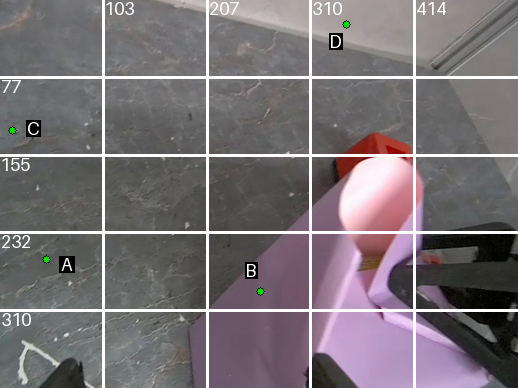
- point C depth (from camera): 263 millimeters
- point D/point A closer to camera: Point A
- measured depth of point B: 197 millimeters
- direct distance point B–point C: 244 millimeters
